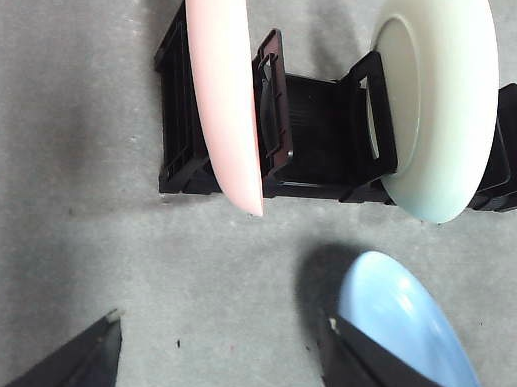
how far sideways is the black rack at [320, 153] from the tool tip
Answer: Right 91 millimeters
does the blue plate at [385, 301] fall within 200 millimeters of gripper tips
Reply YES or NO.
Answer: NO
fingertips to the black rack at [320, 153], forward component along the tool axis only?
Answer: Approximately 305 millimeters
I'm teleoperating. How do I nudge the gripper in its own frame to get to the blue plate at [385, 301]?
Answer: Right 146 millimeters, then down 143 millimeters, then forward 247 millimeters
